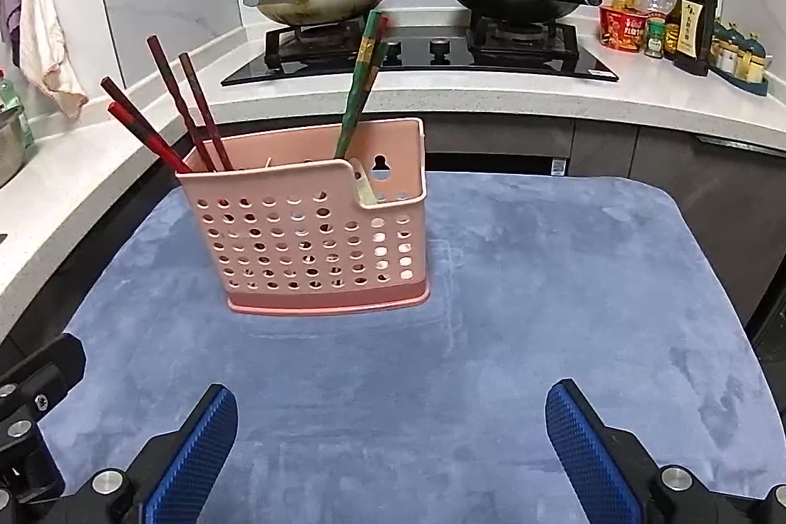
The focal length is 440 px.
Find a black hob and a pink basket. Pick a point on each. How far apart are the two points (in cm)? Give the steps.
Black hob: at (487, 46), depth ≈ 80.1 cm
Pink basket: at (292, 239), depth ≈ 32.8 cm
Offset in the image plane ≈ 51.1 cm
Depth offset = 80.1 - 32.8 = 47.3 cm
Straight-line distance = √(offset in the image plane² + depth offset²) = √(51.1² + 47.3²) = 69.6 cm
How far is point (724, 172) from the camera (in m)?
0.656
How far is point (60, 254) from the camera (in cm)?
43.6
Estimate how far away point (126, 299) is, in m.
0.412
